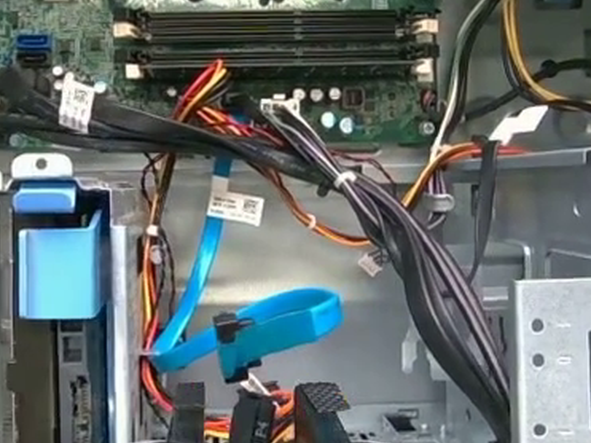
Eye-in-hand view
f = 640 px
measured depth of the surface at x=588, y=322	20cm
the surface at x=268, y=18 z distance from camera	31cm
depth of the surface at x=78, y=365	18cm
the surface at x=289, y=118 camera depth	28cm
